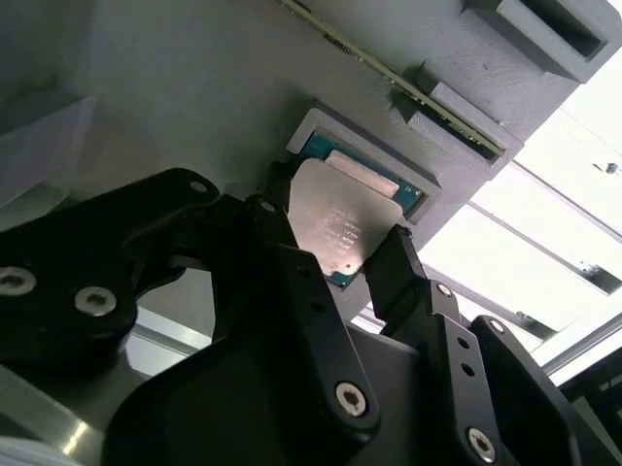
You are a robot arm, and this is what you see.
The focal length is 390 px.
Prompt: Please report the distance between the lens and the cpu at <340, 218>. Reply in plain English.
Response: Looks like 14.3 cm.

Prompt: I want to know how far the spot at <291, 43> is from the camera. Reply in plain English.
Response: Estimated at 12.7 cm.

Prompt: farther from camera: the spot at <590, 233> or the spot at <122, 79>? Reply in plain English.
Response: It's the spot at <590, 233>.

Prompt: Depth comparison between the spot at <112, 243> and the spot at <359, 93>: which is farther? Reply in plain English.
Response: The spot at <359, 93> is further.

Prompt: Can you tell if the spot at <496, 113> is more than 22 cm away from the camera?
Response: nope

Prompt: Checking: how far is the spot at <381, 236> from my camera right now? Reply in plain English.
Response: I'd say 14.6 cm.

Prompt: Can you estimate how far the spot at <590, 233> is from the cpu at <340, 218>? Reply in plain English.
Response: roughly 11.9 cm

